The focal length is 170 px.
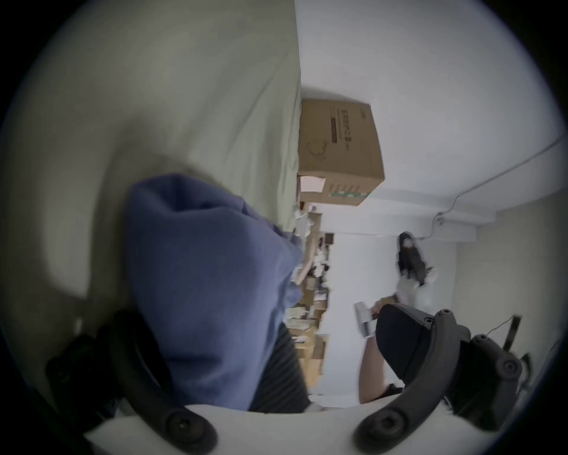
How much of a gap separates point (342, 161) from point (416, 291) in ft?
2.424

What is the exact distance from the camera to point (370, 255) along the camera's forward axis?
10.793 ft

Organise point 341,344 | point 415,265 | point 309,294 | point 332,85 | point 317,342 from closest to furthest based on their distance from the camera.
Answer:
point 415,265
point 332,85
point 309,294
point 317,342
point 341,344

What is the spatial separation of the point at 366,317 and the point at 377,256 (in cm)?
352.0

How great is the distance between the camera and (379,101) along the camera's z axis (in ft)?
2.678

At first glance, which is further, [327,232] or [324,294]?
[327,232]

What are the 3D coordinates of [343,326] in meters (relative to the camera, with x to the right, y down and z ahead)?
(1.250, 2.087, 3.034)

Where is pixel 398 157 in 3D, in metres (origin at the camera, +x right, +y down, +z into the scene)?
(1.179, -0.731, 1.371)

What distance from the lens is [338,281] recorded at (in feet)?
10.626

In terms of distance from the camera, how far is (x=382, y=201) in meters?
2.599

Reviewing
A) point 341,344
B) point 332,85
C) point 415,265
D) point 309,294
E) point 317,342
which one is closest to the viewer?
point 415,265

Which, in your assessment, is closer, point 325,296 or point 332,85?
point 332,85

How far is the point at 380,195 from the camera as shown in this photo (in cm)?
244.9

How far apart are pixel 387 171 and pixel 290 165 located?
1.757 meters

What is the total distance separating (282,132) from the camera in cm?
33.6

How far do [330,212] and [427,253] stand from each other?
278.1 cm

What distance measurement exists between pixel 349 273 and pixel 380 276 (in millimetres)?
741

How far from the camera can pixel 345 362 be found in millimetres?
2848

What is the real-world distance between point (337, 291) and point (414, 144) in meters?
2.939

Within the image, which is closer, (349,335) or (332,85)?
(332,85)

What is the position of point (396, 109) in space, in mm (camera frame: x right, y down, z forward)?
(805, -852, 823)

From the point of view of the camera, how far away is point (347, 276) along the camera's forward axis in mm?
3251

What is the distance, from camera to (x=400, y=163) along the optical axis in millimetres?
1466
